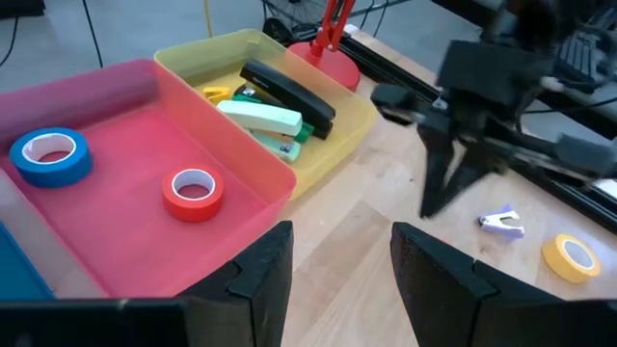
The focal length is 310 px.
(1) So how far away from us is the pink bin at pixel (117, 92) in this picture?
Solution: 373 millimetres
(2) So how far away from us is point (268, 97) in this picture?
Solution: 458 millimetres
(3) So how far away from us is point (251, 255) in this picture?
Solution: 78 millimetres
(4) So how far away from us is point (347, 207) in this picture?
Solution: 396 millimetres
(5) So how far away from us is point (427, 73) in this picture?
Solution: 705 millimetres
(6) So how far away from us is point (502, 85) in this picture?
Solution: 205 millimetres
